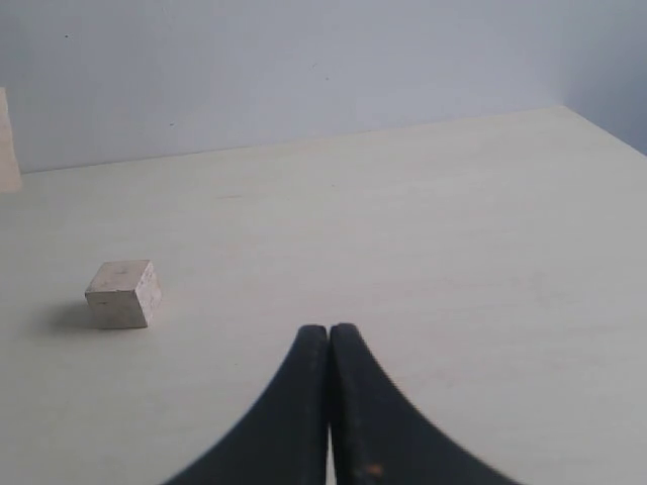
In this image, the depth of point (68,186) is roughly 612 mm.
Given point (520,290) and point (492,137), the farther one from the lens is point (492,137).
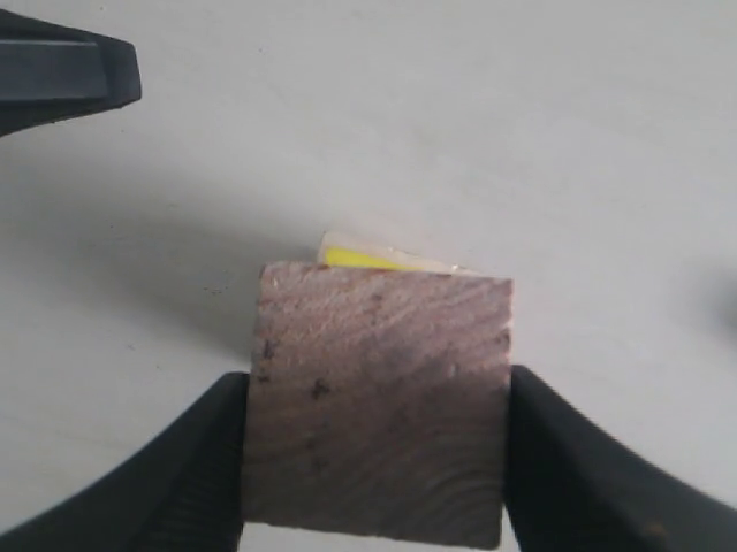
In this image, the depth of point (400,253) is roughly 317 mm.
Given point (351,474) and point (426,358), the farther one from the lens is point (426,358).
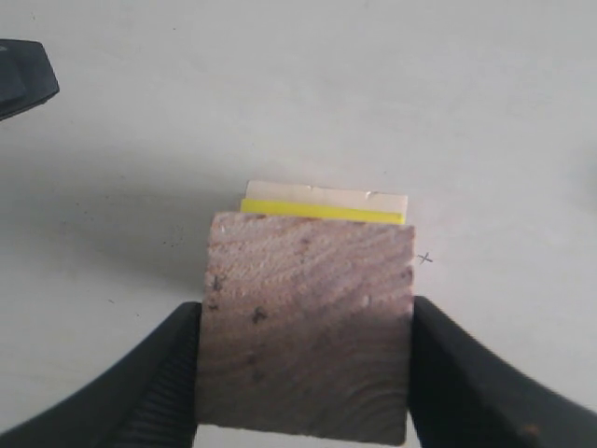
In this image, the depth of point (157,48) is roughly 316 mm.
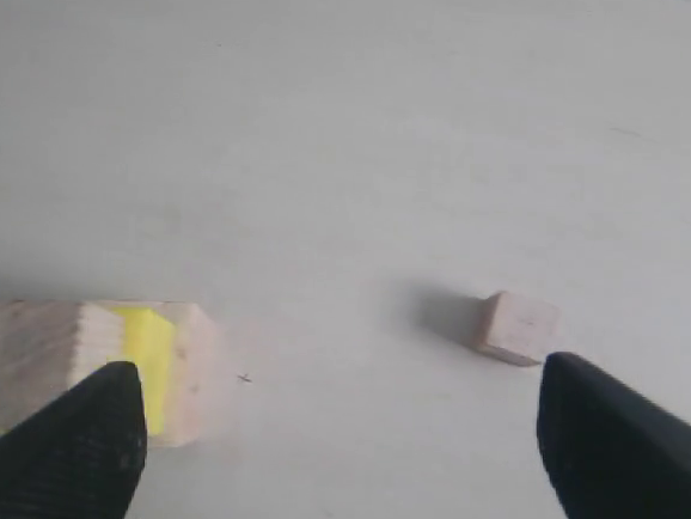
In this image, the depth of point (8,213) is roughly 428 mm.
